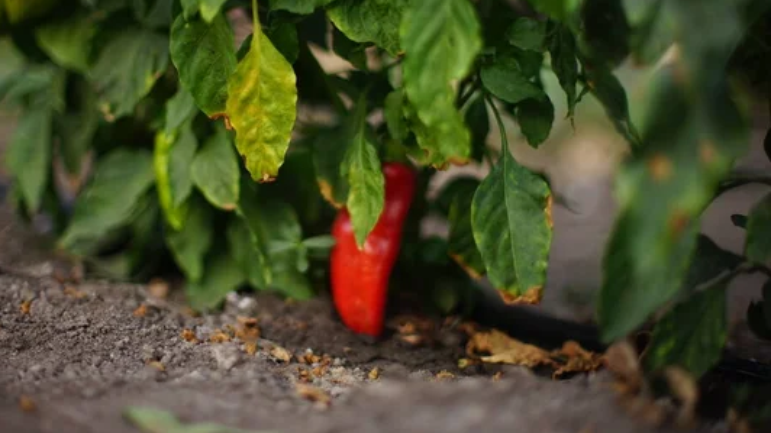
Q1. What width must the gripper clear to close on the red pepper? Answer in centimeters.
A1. 4.4 cm

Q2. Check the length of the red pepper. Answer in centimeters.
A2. 12.0 cm

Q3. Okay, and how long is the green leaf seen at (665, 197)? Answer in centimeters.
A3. 13.5 cm

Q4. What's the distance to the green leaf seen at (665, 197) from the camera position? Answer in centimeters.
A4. 62.5 cm

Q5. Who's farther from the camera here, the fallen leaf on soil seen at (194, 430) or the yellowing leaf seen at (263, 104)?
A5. the yellowing leaf

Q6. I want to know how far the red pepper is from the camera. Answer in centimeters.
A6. 93.1 cm

